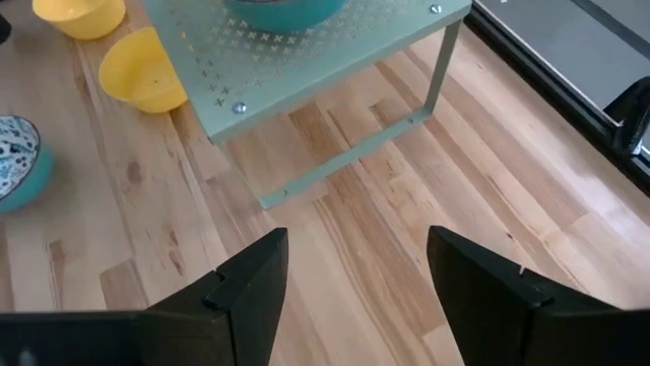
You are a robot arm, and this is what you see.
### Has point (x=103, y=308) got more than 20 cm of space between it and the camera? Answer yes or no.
yes

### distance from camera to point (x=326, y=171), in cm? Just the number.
37.9

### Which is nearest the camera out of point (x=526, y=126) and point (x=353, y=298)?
point (x=353, y=298)

